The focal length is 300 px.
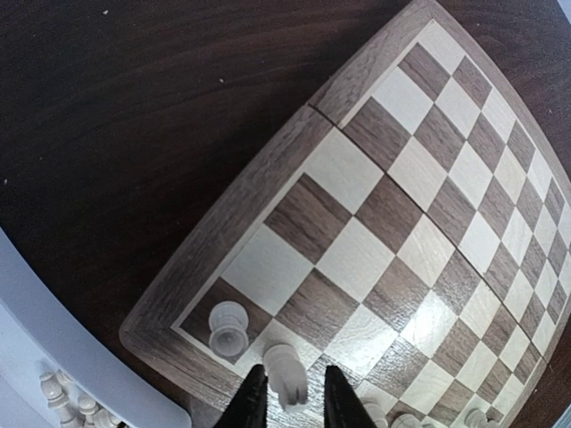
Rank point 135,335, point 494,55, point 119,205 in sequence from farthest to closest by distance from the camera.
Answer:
point 494,55 → point 119,205 → point 135,335

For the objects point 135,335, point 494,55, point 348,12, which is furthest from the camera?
point 494,55

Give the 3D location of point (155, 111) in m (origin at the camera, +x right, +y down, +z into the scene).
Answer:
(-0.075, -0.061, 0.144)

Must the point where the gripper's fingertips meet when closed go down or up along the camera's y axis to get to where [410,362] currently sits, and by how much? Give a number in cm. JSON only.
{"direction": "down", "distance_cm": 2.5}

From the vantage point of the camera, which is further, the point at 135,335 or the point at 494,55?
the point at 494,55

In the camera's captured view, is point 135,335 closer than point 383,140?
Yes

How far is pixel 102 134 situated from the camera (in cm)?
13.7

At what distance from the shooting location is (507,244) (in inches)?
6.47

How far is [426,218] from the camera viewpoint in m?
0.149

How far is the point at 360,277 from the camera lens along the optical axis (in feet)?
0.459

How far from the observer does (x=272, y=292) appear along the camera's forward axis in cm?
13.1

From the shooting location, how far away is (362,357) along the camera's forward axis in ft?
0.460

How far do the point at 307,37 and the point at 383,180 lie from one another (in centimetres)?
10.4

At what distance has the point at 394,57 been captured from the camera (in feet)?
0.487

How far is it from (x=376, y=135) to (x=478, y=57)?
121 mm

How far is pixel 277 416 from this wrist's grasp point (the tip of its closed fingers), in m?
0.060

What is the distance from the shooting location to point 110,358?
12.8 centimetres

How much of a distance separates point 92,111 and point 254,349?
15.4cm

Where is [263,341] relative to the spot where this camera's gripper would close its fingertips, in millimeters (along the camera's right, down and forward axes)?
(-15, 2, 37)

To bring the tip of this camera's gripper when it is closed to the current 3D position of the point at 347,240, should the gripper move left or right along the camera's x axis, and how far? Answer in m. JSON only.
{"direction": "right", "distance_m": 0.024}

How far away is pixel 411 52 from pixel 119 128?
174 mm

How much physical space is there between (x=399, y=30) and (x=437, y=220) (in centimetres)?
11.7

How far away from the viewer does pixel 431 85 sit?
0.153m

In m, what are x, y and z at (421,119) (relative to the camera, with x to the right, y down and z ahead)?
(0.071, -0.058, 0.150)

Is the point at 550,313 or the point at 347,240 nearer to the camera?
the point at 347,240

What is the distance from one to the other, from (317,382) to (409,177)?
11.4 cm

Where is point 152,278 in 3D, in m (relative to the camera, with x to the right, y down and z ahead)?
(-0.073, 0.029, 0.142)
